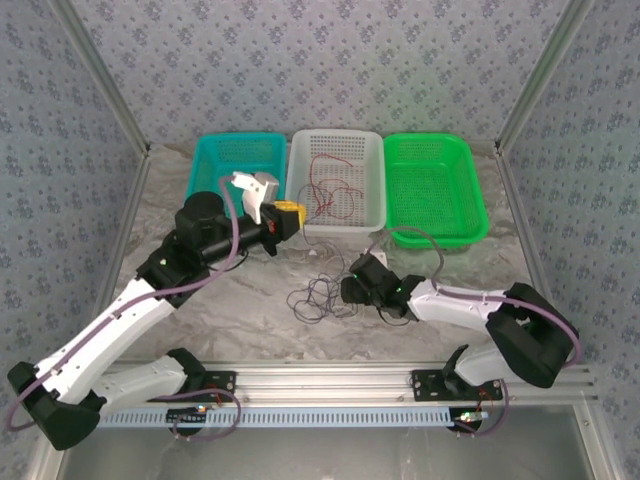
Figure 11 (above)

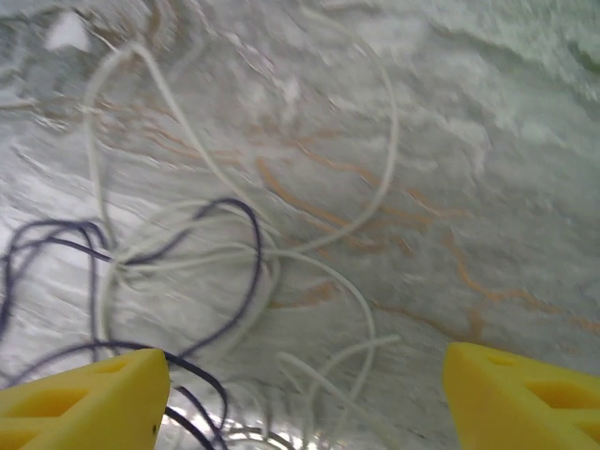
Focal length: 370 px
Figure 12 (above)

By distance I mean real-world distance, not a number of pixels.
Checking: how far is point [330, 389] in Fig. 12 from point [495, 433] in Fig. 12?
53mm
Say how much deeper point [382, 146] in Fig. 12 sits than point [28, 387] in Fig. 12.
48mm
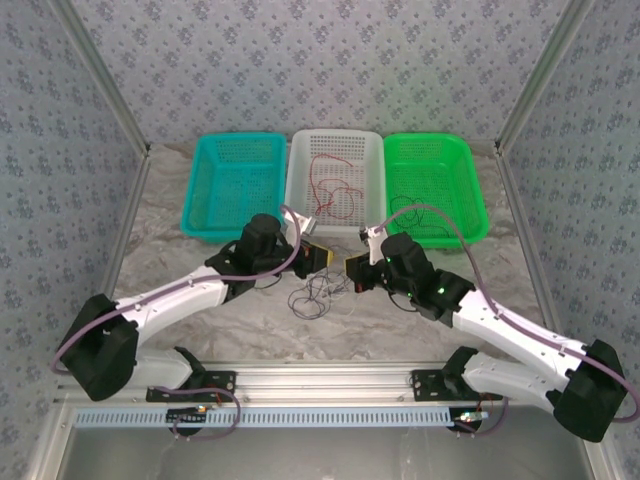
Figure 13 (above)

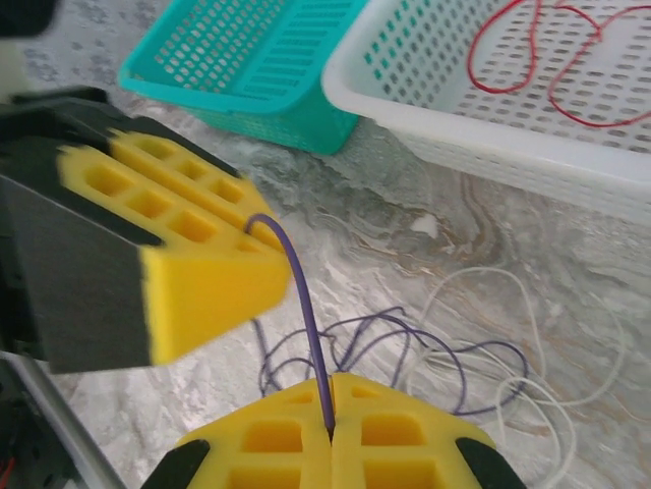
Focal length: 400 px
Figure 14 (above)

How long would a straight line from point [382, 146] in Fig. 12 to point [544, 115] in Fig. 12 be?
49mm
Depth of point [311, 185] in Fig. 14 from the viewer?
368mm
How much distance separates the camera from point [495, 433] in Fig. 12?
71mm
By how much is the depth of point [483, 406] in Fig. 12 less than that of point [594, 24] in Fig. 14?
231mm
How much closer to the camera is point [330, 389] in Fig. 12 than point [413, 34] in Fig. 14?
178mm
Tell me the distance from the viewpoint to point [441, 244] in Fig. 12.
112mm
